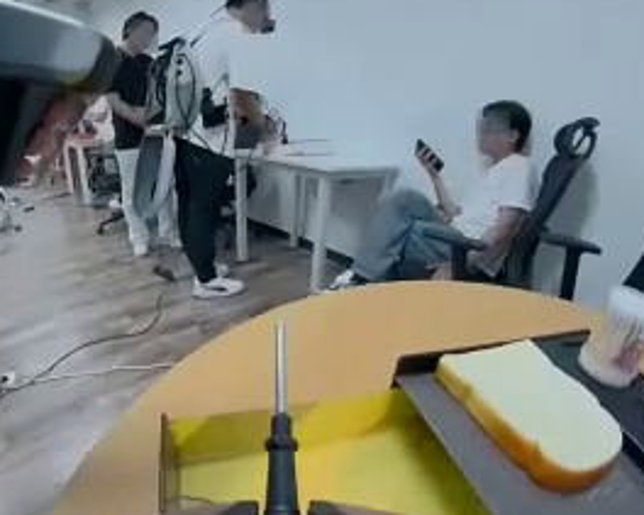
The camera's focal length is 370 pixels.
Which lies at the greater depth: the spot at pixel x=108, y=416 or the container near x=352, y=450?
Answer:
The spot at pixel x=108, y=416.
Measured from the camera, is the spot at pixel x=586, y=289 farther than the spot at pixel x=276, y=179? Write 1 for yes and 0 for no.
Answer:
0
Give the depth of the spot at pixel x=8, y=172 relative to the camera. In inches, please.
Answer:
6.2 inches.
